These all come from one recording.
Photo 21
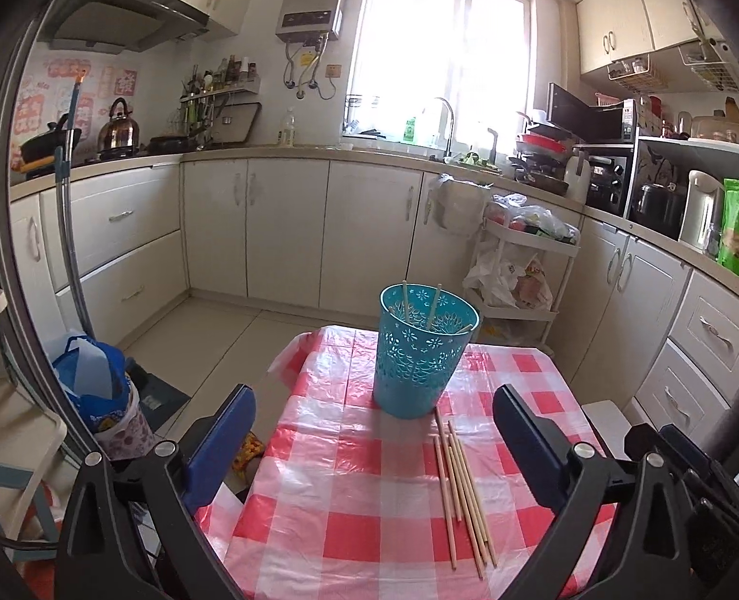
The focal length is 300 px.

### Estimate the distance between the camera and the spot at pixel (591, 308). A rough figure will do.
93 cm.

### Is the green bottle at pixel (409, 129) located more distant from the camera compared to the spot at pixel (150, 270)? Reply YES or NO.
YES.

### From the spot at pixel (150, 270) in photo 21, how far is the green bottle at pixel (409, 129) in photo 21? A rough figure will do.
I get 151 cm.

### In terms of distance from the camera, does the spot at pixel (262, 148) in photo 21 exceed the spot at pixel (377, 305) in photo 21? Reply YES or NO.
NO.

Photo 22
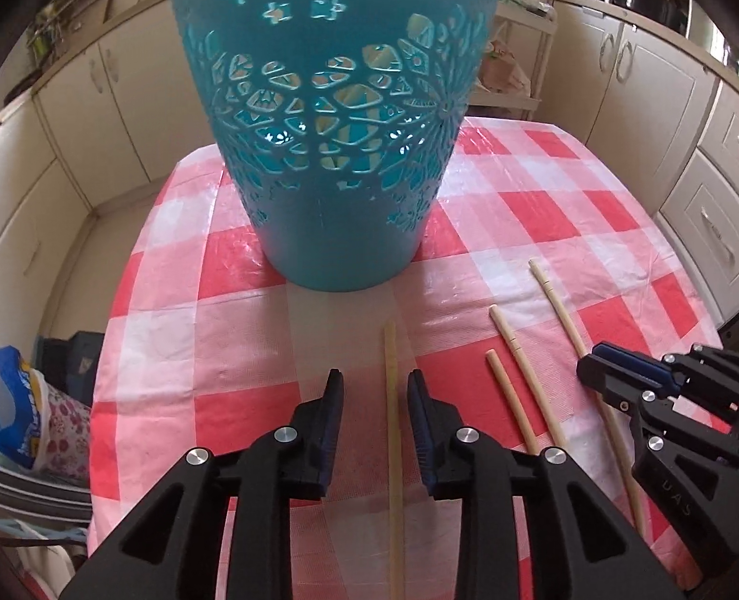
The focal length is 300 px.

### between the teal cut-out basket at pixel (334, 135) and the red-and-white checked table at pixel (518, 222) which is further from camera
The red-and-white checked table is further away.

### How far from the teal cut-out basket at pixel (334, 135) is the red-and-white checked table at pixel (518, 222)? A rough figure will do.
roughly 16 cm

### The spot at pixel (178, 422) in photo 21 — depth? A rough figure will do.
Close to 74 cm.

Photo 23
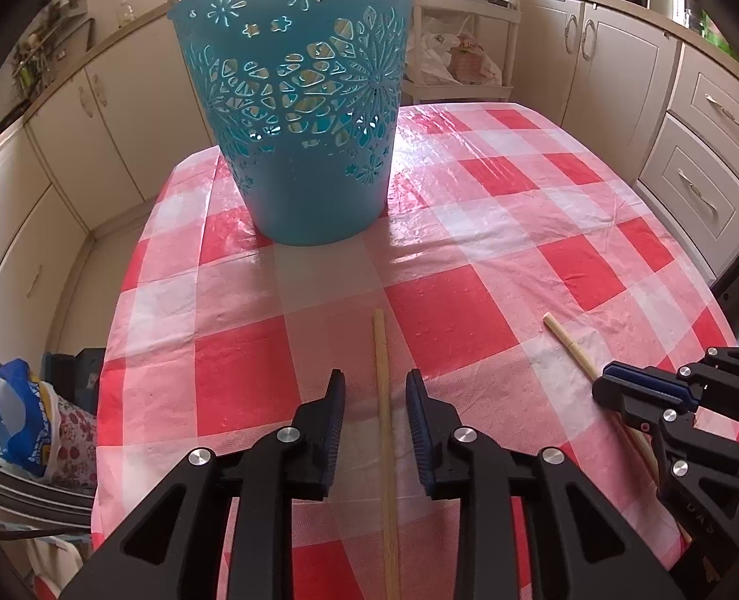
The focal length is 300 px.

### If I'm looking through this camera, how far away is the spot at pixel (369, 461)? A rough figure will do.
Approximately 11 cm.

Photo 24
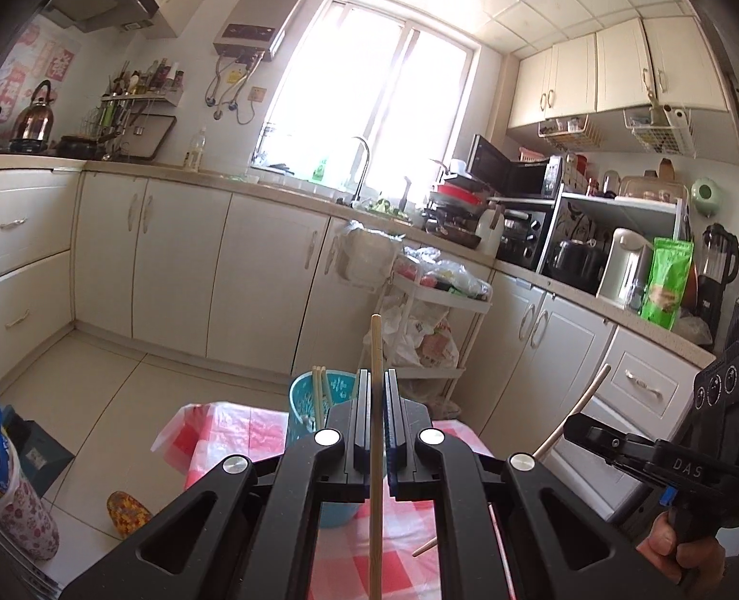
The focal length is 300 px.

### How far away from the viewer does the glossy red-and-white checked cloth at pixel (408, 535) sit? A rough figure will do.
Maybe 28 cm.

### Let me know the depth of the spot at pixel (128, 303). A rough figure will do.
That's 91 cm.

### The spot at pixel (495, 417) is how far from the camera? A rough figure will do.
103 cm.

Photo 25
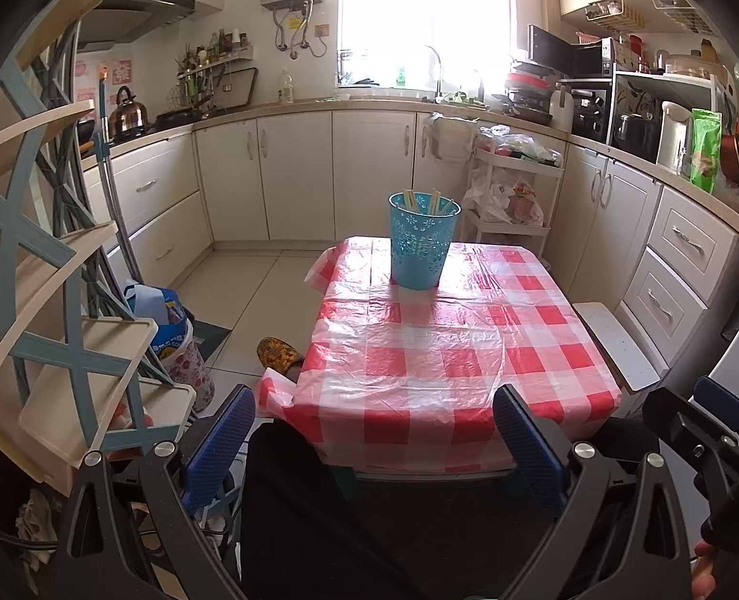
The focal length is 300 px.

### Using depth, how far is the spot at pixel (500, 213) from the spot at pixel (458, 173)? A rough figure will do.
It comes to 29 cm.

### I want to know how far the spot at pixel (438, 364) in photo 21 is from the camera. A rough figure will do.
Its depth is about 34 cm.

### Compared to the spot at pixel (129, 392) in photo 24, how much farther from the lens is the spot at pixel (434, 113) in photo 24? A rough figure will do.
By about 80 cm.

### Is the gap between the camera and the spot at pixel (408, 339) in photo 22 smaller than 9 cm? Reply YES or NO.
NO.

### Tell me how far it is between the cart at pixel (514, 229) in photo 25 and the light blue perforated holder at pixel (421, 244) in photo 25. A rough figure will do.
Roughly 82 cm in a straight line.

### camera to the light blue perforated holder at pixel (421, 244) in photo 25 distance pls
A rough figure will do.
Around 50 cm.

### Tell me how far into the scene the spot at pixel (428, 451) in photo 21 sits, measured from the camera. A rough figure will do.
Close to 34 cm.

